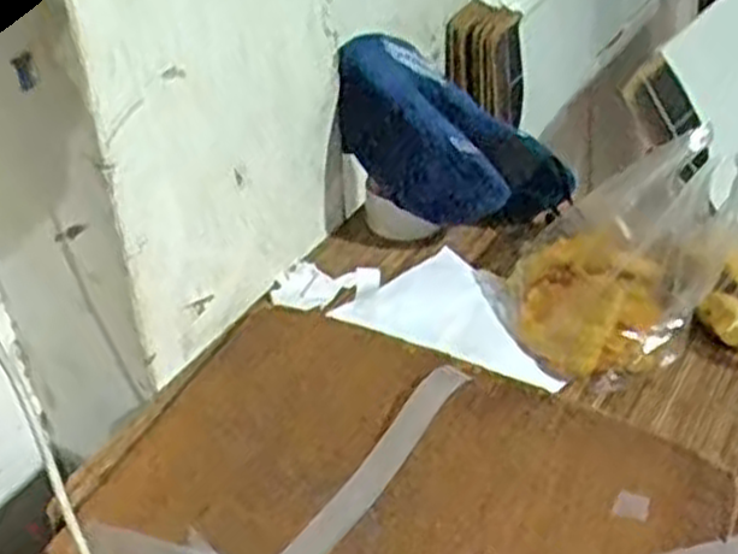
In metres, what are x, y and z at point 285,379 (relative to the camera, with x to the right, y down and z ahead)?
(-0.071, 0.088, 0.824)

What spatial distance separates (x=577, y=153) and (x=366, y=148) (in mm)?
1062

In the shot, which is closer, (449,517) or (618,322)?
(449,517)

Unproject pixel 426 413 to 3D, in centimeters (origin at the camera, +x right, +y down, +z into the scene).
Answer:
(4.7, 11.0, 77.0)

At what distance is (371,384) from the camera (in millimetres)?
817

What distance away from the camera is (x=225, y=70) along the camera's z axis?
0.798 m

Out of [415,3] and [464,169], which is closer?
[464,169]

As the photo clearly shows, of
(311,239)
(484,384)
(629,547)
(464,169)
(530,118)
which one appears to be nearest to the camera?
(629,547)

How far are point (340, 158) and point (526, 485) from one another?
424 mm

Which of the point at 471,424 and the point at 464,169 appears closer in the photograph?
the point at 471,424

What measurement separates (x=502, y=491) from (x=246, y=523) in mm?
196

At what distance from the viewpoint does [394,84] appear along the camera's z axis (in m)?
0.947

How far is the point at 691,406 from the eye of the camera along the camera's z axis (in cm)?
81.3

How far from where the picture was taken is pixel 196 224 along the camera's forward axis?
0.830 meters

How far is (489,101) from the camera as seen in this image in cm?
152.4

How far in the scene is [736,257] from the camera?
88.5 cm

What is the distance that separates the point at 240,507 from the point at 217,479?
0.032 metres

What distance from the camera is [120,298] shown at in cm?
78.9

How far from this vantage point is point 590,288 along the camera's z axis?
86.9 cm

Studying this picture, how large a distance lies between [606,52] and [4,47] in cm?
147.2

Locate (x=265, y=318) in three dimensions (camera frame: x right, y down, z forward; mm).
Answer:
(-96, 39, 891)

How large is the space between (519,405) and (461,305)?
0.567 ft

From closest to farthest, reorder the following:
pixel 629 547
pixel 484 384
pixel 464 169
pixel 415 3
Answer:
pixel 629 547 < pixel 484 384 < pixel 464 169 < pixel 415 3
